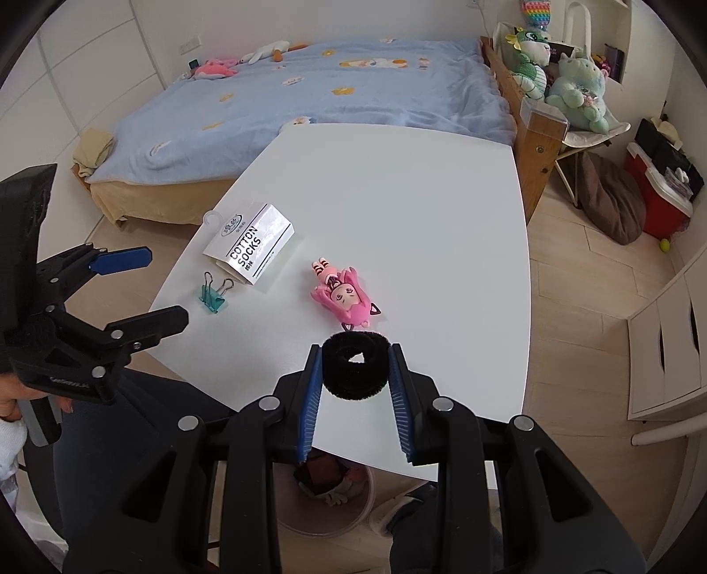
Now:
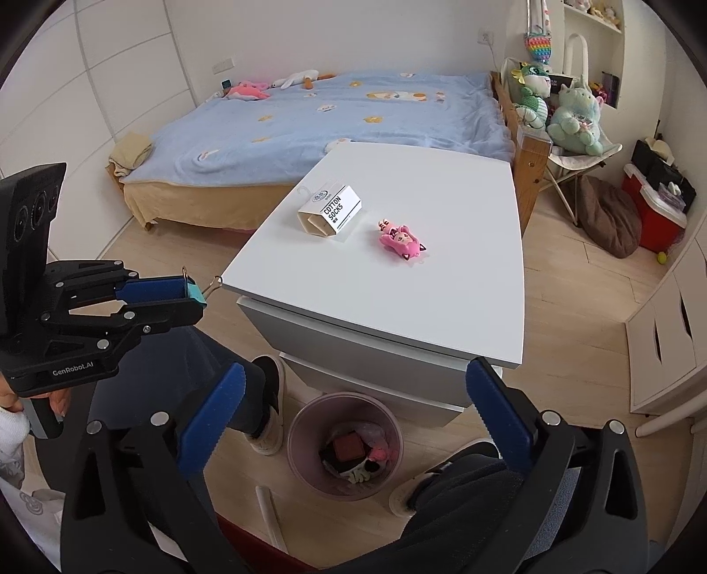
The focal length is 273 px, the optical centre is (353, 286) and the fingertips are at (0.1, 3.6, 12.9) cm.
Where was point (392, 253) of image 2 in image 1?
[331, 315]
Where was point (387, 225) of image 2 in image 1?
[325, 267]
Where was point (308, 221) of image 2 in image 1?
[217, 265]
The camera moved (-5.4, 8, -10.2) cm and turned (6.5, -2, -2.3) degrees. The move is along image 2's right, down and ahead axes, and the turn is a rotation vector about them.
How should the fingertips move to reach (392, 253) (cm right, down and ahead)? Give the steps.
Same point in image 1: (331, 315)
Lens distortion: small
Corrected for the turn = (331, 315) rotated by (-6.5, 2, 2.3) degrees = (338, 346)
Disparity in y = 346 - 253 = 93 px
Pixels from centre = 346 - 286 = 60 px
Depth = (focal length × move down - pixels from centre × move ahead) / disparity = (273 × 8 - 60 × (-10.2)) / 93 = (2184 - (-612)) / 93 = 2796 / 93 = 30.1 cm
Right of the camera = (x - centre x) × depth / focal length = (392 - 353) × 30.1 / 273 = 4.3 cm
Down from the camera = (y - centre y) × depth / focal length = (253 - 286) × 30.1 / 273 = -3.6 cm
Offset = (right, down, depth) - fingertips = (4.3, -3.6, 30.1) - (0.1, 3.6, 12.9) = (4.2, -7.2, 17.2) cm
Between the fingers? no
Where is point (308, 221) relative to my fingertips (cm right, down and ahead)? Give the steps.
Same point in image 1: (217, 265)
Lens distortion: too large to triangulate
Depth by eye ≈ 31.9 cm
Right of the camera ≈ -5.4 cm
Down from the camera ≈ -7.8 cm
Offset = (right, down, depth) - fingertips = (-5.4, -7.8, 31.9) - (0.1, 3.6, 12.9) = (-5.5, -11.4, 19.0) cm
Between the fingers? no
